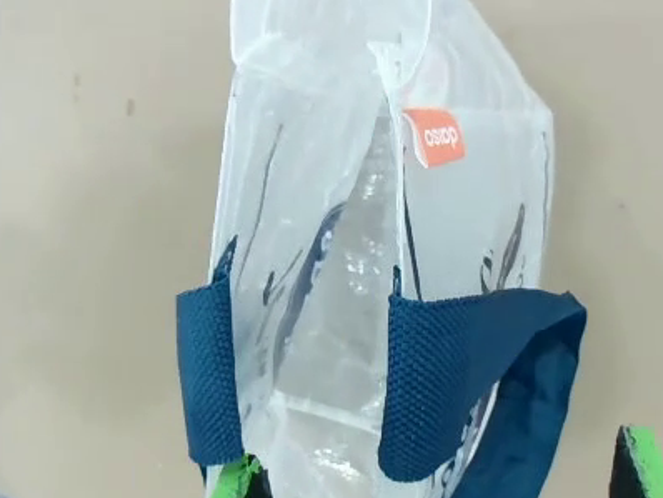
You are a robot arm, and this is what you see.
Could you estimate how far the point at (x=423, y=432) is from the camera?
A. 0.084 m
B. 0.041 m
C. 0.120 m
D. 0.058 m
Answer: C
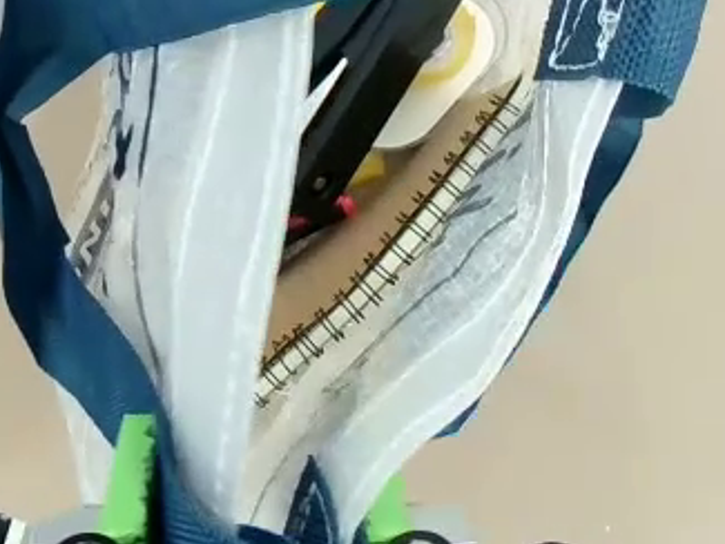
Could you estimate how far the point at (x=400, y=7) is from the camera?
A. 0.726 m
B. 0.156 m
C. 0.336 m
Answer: C
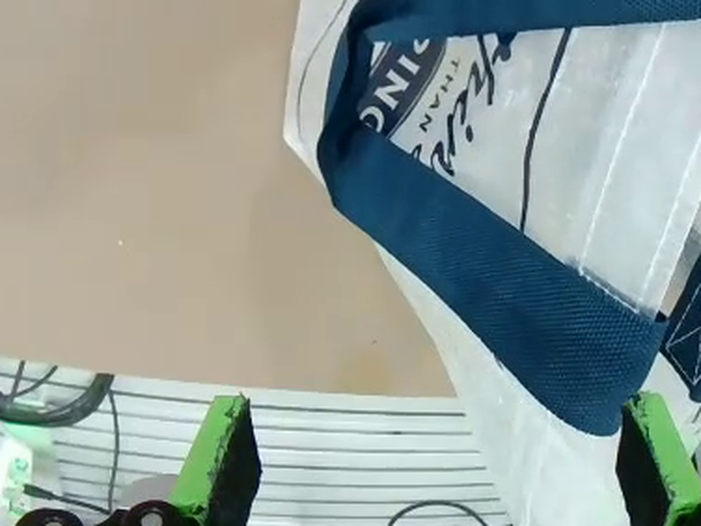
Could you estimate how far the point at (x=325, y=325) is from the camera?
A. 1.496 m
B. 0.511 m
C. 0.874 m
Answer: B
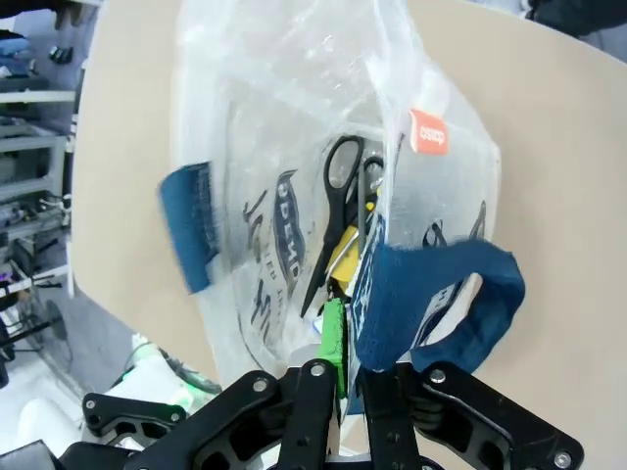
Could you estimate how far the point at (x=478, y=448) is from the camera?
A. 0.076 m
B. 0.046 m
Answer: A
